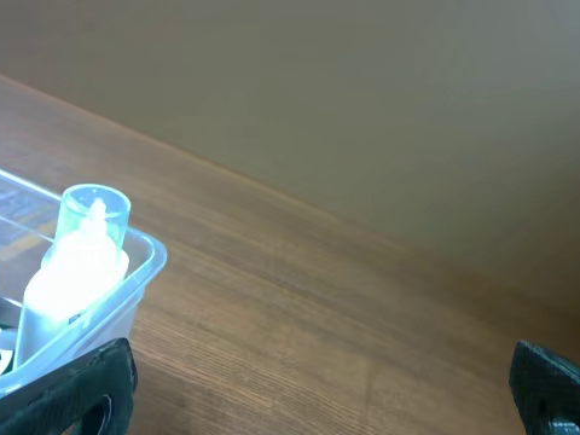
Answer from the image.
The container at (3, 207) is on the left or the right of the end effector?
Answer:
Left.
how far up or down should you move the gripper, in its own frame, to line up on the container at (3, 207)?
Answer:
Down by 32 mm.
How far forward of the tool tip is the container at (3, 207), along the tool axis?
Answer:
167 mm.
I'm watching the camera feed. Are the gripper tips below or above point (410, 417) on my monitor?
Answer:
Above.
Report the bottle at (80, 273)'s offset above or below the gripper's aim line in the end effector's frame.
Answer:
Down by 34 mm.
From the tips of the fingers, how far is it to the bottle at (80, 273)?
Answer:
157 mm.
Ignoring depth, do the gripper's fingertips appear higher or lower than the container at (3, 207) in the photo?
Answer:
Lower.
